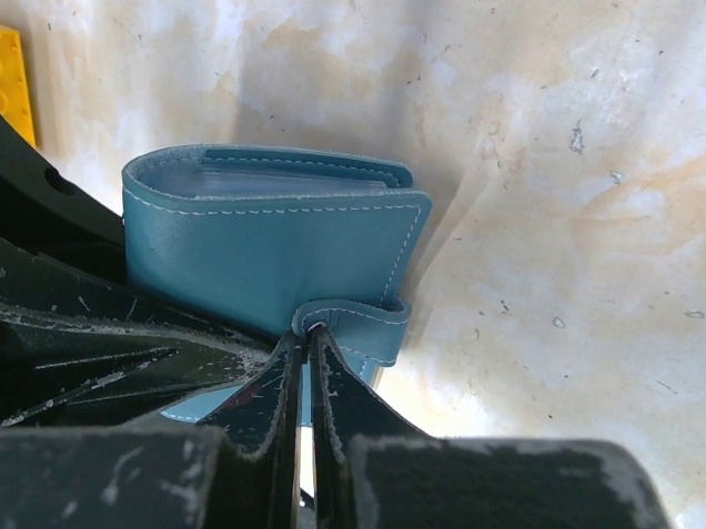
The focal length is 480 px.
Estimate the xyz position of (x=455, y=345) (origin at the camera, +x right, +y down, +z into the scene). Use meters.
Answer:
(0.031, 0.025, 0.149)

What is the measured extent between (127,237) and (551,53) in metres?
0.109

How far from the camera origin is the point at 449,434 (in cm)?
16.1

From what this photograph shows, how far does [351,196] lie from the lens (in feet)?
0.386

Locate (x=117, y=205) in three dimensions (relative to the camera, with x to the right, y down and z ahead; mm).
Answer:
(-115, -29, 225)

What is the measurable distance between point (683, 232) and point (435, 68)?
6.9 cm

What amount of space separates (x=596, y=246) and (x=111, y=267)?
125mm

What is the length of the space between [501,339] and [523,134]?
2.25 inches

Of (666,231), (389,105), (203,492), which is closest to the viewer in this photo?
(203,492)

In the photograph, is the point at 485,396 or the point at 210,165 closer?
the point at 210,165

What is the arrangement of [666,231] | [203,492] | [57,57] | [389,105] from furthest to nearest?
1. [57,57]
2. [389,105]
3. [666,231]
4. [203,492]

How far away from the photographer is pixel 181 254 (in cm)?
11.4

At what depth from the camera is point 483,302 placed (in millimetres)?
139

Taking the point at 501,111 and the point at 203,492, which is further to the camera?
the point at 501,111

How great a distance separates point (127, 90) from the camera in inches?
7.64

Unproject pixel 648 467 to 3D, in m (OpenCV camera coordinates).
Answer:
(0.077, 0.053, 0.129)

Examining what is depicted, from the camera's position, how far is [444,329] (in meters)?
0.149

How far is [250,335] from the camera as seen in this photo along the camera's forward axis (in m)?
0.141

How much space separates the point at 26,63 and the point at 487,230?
24.1 cm

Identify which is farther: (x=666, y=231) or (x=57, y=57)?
(x=57, y=57)

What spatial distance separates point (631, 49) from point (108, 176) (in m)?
0.211

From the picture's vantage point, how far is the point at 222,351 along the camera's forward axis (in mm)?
136

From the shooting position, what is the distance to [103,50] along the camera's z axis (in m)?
0.194
